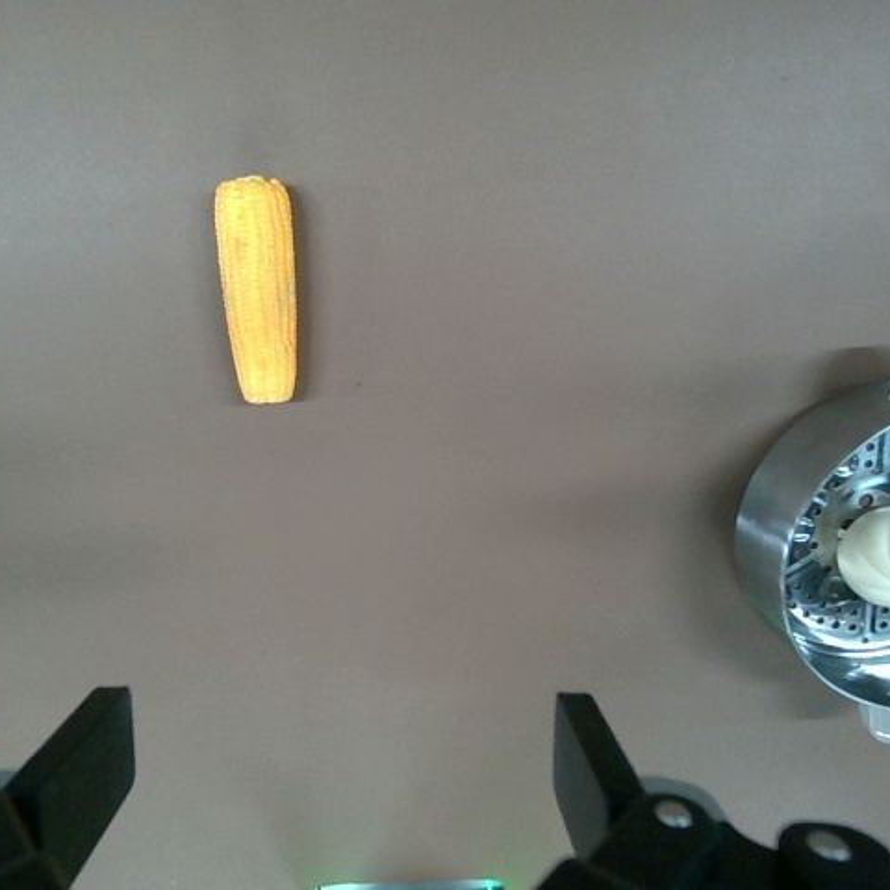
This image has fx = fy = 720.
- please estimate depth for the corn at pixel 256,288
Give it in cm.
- approximately 48.5 centimetres
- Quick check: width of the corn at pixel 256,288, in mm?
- approximately 52 millimetres
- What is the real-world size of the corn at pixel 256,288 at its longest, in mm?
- approximately 154 millimetres
